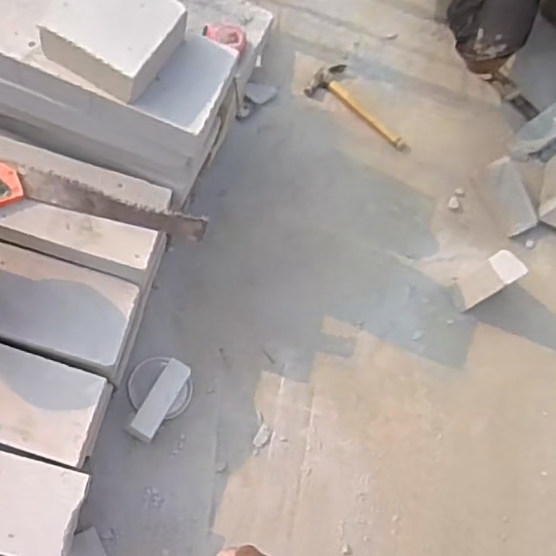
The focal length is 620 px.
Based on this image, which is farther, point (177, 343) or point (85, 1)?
point (177, 343)

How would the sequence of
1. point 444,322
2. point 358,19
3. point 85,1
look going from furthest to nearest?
1. point 358,19
2. point 444,322
3. point 85,1

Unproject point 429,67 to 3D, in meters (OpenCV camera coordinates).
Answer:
(0.376, -0.551, 1.955)

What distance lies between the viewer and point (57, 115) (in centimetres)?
121.4

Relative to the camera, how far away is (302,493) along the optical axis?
4.786 feet

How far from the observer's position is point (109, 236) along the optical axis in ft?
4.15

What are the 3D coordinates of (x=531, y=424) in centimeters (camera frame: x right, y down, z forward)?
(58.5, 36.8, 163.6)

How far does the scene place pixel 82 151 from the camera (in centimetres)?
128.3

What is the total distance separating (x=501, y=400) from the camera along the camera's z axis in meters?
1.64

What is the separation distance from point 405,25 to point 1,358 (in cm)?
144.0

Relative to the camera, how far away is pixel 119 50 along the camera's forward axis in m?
1.07

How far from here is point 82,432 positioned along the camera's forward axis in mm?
1179

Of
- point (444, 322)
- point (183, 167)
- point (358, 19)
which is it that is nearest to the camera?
point (183, 167)

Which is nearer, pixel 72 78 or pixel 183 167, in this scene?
pixel 72 78

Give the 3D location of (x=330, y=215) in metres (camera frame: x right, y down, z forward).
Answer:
(0.113, -0.147, 1.703)

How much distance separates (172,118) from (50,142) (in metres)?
0.34

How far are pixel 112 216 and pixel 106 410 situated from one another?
1.506 ft

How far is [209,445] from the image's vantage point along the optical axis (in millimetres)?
1439

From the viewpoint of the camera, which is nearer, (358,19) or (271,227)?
(271,227)

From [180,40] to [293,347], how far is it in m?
0.74

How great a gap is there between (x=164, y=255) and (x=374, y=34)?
2.897 feet

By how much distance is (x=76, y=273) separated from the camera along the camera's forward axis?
1.27m

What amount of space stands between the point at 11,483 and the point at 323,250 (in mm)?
953
